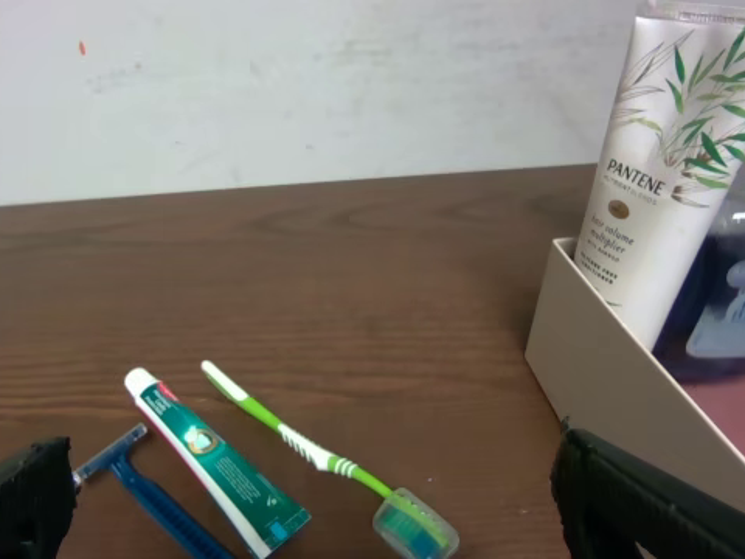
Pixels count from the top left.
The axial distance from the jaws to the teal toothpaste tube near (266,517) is 10.2 cm.
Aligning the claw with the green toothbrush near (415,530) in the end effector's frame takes 5.4 cm to the right and 13.7 cm down.
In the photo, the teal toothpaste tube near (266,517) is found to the left of the gripper.
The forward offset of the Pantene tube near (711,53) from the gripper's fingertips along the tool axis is 14.3 cm.
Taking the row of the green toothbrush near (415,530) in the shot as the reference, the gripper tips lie above it.
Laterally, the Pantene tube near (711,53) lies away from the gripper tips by 16.0 cm to the right.
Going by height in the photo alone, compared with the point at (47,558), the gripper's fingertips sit higher.
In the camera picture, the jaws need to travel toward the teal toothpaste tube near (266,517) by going down.
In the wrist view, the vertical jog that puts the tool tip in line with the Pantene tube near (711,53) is 6.6 cm up.
